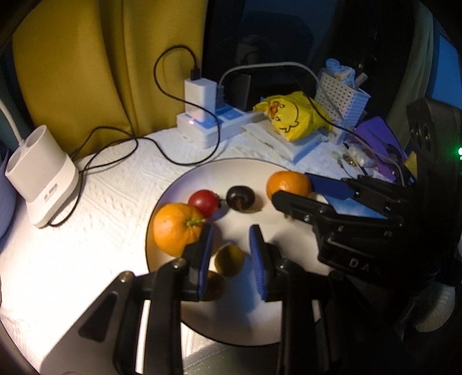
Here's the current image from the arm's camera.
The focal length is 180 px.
**Question:** If a vertical crop line were drawn between the mandarin at (288, 184) and the power strip, which side, right or left, should you keep to retain the power strip?
**Answer:** Left.

**Question:** Sweeping the gripper from the image's right edge toward its left edge, which object does it meet first, the power strip or the mandarin at (288, 184)?
**Answer:** The mandarin.

